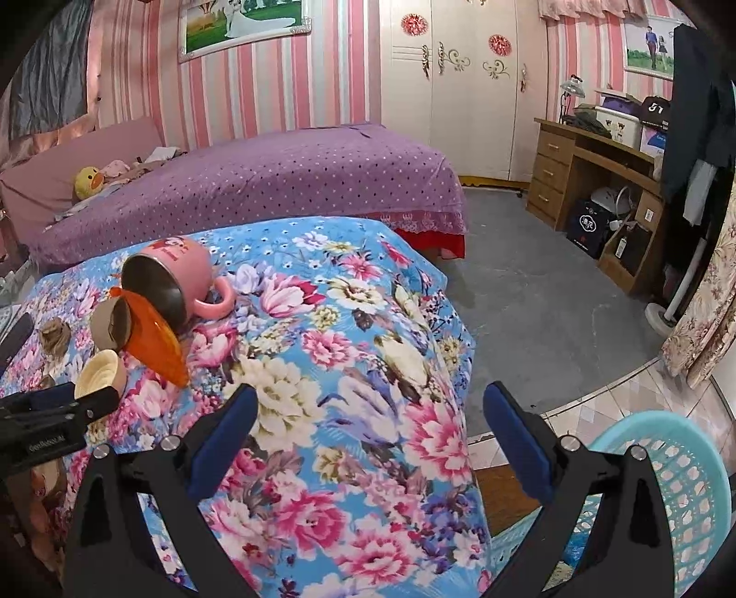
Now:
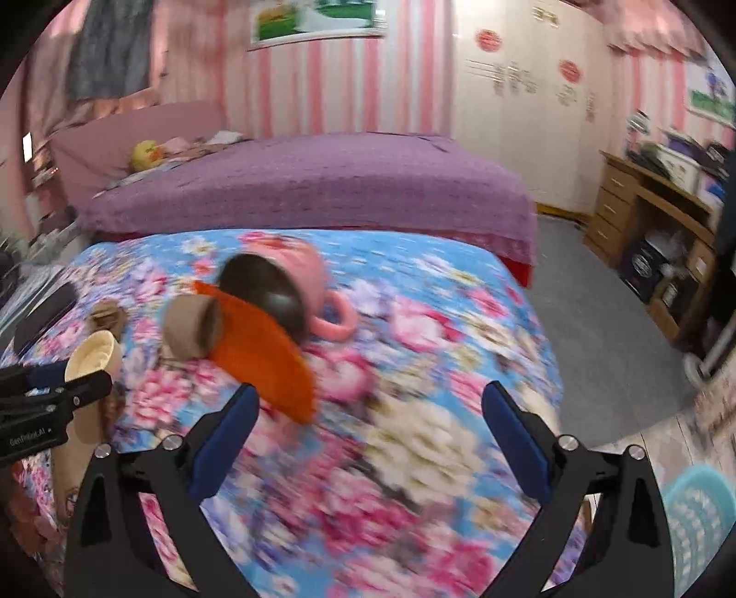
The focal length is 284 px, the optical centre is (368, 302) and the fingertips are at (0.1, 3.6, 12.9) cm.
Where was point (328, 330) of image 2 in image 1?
[207, 310]
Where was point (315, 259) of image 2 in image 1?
[202, 253]
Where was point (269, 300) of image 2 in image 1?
[160, 292]
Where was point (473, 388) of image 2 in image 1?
[323, 344]
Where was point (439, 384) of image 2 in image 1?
[291, 343]
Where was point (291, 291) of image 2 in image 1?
[172, 282]
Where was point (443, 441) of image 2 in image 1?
[285, 392]
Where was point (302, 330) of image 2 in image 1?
[186, 313]
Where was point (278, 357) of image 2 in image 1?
[163, 337]
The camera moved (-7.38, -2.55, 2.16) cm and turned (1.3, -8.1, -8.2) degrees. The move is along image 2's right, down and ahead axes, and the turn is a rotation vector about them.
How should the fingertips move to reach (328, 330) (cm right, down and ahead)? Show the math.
Same point in image 1: (207, 310)
Lens distortion: too large to triangulate
Depth by eye ≈ 20.0 cm
Right of the camera = (x - centre x) · depth / focal length = (328 - 368) · 20.0 / 284 = -2.8 cm
Down from the camera = (y - centre y) · depth / focal length = (330 - 302) · 20.0 / 284 = 2.0 cm
From the fingertips = (right, down, depth) - fingertips = (-2.8, 2.0, 20.0) - (0.1, 3.6, 12.9) = (-2.9, -1.6, 7.1) cm
Would the fingertips close on that exact spot? no
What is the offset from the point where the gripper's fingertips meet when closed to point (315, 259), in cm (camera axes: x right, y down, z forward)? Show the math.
Same point in image 1: (202, 253)
Lens distortion: too large to triangulate
Depth by eye ≈ 20.4 cm
Right of the camera = (x - centre x) · depth / focal length = (315 - 368) · 20.4 / 284 = -3.8 cm
Down from the camera = (y - centre y) · depth / focal length = (259 - 302) · 20.4 / 284 = -3.1 cm
From the fingertips = (right, down, depth) - fingertips = (-3.8, -3.1, 20.4) - (0.1, 3.6, 12.9) = (-3.9, -6.7, 7.5) cm
Would the fingertips close on that exact spot? no
